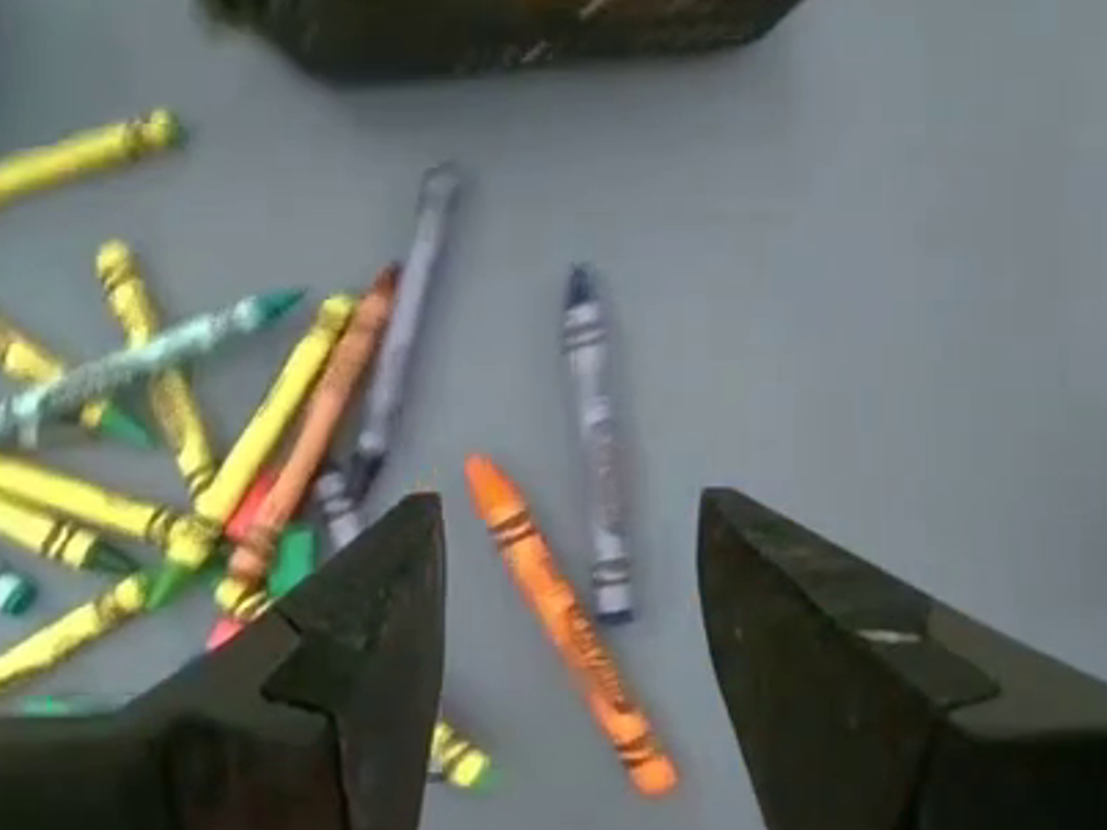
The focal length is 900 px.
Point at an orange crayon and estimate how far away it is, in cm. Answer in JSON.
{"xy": [501, 507], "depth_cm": 22.4}
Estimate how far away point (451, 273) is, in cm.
24.2
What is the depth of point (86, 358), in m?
0.241
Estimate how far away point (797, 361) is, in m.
0.234
